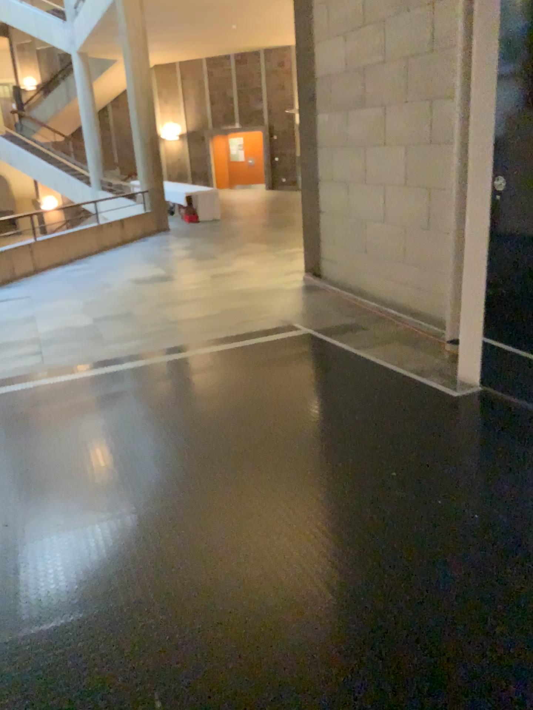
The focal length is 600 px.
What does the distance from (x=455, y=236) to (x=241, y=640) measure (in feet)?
11.4

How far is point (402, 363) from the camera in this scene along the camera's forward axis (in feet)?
14.9

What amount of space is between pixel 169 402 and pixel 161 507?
138 cm

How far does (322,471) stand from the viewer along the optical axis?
9.97ft

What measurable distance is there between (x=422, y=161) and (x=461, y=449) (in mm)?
2469

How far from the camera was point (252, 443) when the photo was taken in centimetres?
339

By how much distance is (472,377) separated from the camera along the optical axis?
4035mm

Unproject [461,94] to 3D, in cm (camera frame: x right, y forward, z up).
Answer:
(127, 389, 165)

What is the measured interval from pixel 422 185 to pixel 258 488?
9.52ft

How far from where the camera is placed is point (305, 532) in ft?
8.32

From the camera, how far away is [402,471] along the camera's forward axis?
2.95 metres

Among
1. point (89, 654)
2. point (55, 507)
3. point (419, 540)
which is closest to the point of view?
point (89, 654)

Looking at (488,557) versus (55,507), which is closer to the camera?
(488,557)

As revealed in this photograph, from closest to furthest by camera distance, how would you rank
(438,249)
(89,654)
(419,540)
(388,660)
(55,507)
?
(388,660), (89,654), (419,540), (55,507), (438,249)

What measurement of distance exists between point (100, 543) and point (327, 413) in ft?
5.44

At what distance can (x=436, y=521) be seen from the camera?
2.51m

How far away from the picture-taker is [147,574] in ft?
7.71

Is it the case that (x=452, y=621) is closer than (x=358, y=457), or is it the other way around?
(x=452, y=621)

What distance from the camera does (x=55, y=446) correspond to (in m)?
3.65

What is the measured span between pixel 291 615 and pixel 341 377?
8.03 ft

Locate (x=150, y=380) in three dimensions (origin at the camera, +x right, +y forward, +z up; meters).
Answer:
(-0.90, 4.64, -0.26)

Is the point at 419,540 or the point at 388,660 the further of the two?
the point at 419,540

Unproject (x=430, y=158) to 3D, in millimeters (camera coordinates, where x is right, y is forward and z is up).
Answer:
(1248, 4512, 1432)
